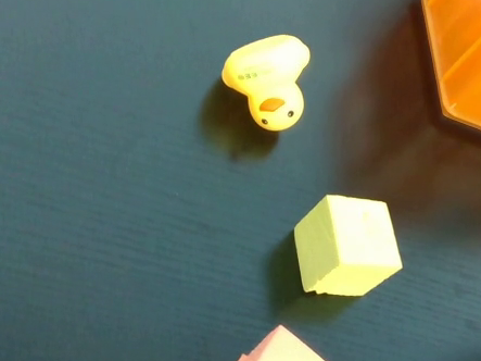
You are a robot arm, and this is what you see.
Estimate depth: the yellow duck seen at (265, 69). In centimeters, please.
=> 34.1cm.
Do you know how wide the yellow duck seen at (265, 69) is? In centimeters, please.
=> 4.2cm.
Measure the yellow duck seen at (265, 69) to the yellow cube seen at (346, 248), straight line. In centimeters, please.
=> 10.7cm.
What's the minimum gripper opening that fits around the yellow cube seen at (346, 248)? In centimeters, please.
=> 4.9cm.
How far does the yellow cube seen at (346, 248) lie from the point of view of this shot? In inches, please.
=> 11.8in.
